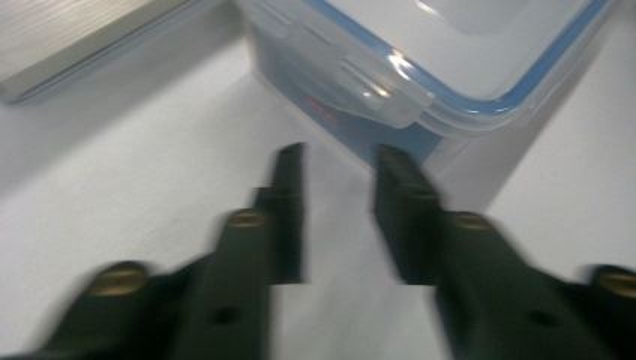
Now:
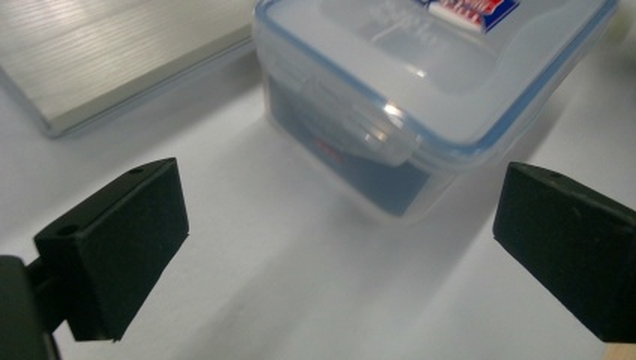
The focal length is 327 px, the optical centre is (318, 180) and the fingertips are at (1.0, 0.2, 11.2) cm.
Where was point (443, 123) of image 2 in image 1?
[460, 75]
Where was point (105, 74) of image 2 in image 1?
[63, 25]
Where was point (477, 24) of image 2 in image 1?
out of view
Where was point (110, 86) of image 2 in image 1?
[69, 39]
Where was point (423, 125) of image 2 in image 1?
[436, 77]
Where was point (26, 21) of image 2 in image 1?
out of view
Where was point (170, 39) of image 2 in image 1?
out of view
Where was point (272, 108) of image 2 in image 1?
[258, 62]
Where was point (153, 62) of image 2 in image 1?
[118, 9]
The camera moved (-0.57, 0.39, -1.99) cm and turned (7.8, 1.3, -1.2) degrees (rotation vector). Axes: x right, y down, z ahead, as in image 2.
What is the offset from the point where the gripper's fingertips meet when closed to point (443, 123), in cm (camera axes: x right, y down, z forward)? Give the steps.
In image 1: (460, 75)
Lens distortion: small
Without the rotation = (460, 75) rotated by (-7.8, -1.3, 1.2) degrees = (448, 126)
Parallax in x = 448 - 443 = 5 px, too small to triangulate
Depth by eye: about 12.0 cm
Right of the camera = (x - centre x) * depth / focal length = (443 - 318) * 12.0 / 327 = 4.6 cm
Down from the camera = (y - centre y) * depth / focal length = (123 - 180) * 12.0 / 327 = -2.1 cm
Offset = (right, down, depth) - fingertips = (4.6, -2.1, 12.0) - (1.0, 0.2, 11.2) = (3.6, -2.3, 0.8) cm
Between the fingers? no
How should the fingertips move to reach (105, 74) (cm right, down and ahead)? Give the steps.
In image 1: (63, 25)
Lens distortion: small
Without the rotation = (63, 25) rotated by (-7.8, -1.3, 1.2) degrees = (68, 69)
Parallax in x = 68 - 105 = -37 px
Pixels from centre = 68 - 318 = -250 px
Depth = (focal length * move right - pixels from centre * move ahead) / parallax = (327 * (-0.57) - (-250) * (-1.99)) / (-37) = (-186.39 - 497.5) / (-37) = -683.89 / (-37) = 18.5 cm
Right of the camera: about -12.2 cm
Down from the camera: about -6.1 cm
Offset = (right, down, depth) - fingertips = (-12.2, -6.1, 18.5) - (1.0, 0.2, 11.2) = (-13.2, -6.3, 7.3) cm
Between the fingers? no
